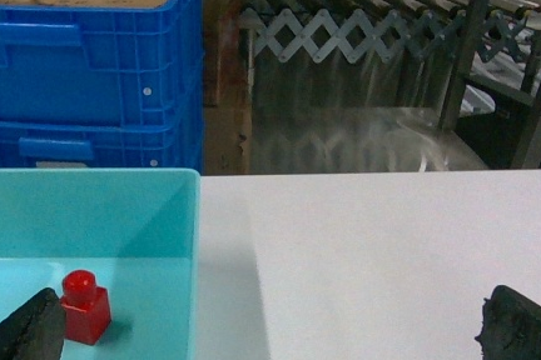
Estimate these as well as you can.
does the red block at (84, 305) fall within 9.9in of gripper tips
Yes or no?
No
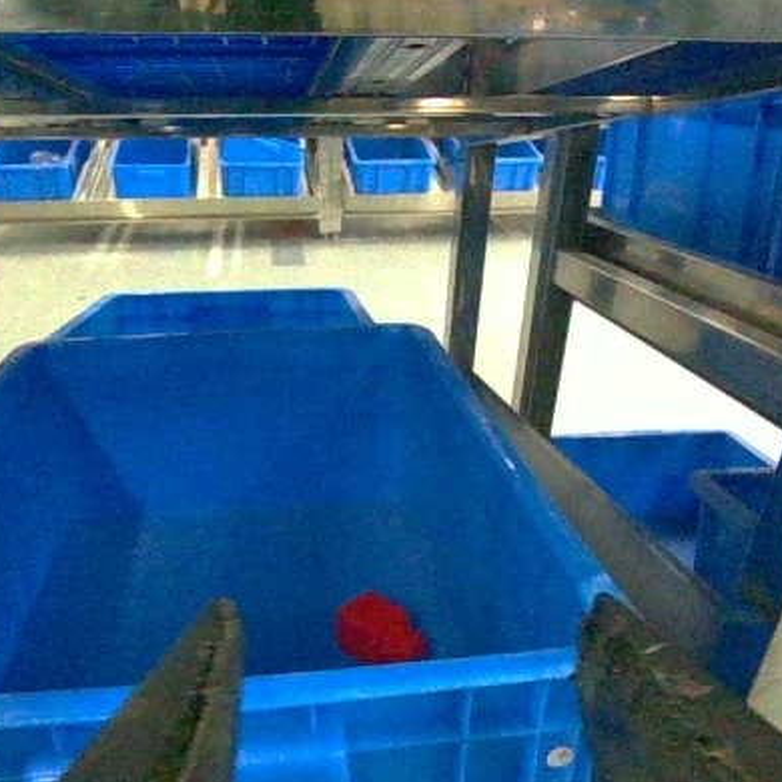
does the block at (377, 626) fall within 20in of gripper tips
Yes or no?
Yes
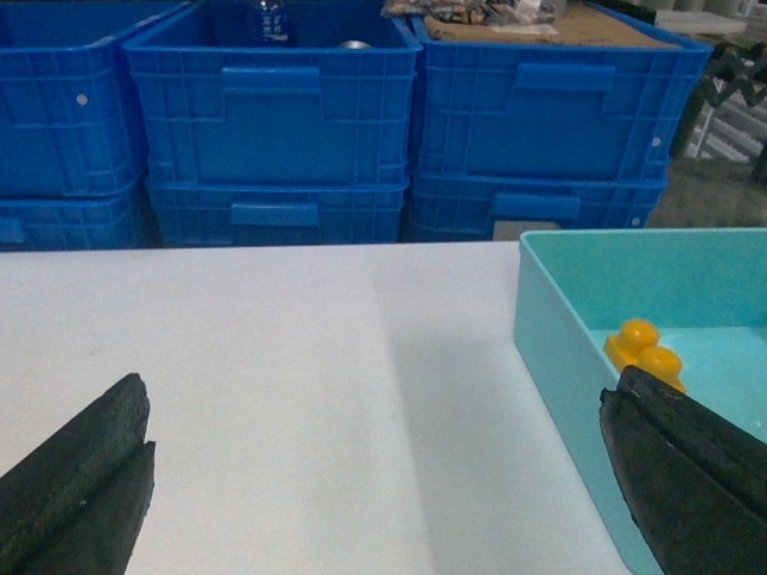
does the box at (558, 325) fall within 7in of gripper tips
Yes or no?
No
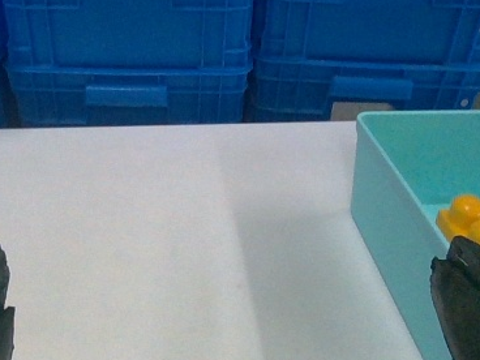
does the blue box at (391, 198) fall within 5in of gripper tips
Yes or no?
No
